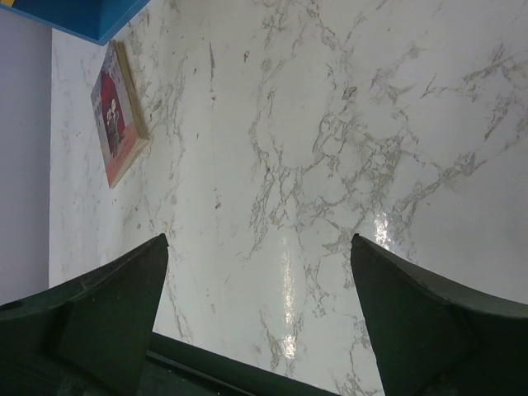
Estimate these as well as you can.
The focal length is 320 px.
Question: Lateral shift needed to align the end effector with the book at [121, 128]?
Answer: Looks like 20.5 centimeters left.

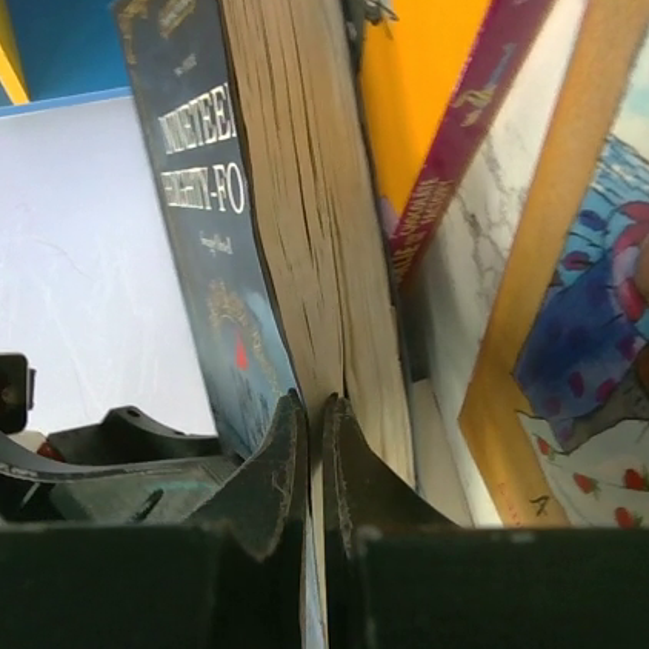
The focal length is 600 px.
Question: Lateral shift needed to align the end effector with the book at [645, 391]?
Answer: Looks like 4.7 centimeters right.

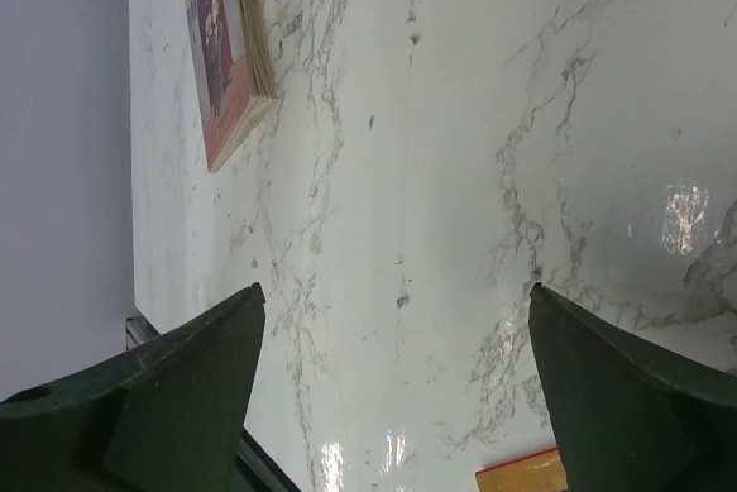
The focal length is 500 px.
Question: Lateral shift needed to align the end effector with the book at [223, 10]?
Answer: Looks like 12.8 centimeters left.

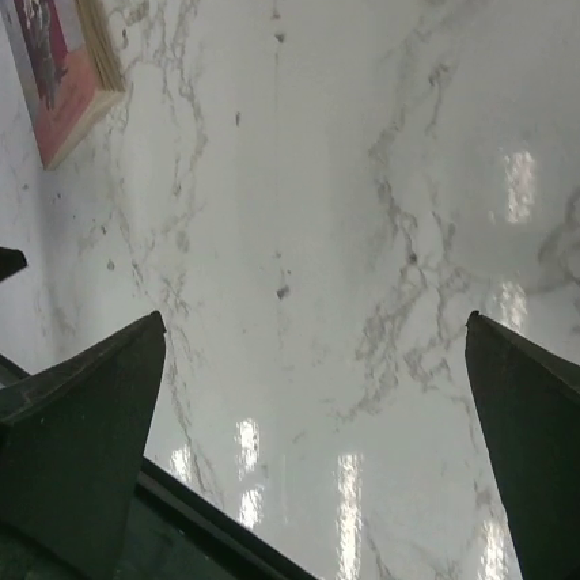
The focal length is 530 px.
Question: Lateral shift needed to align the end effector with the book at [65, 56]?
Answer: Looks like 16.4 centimeters left.

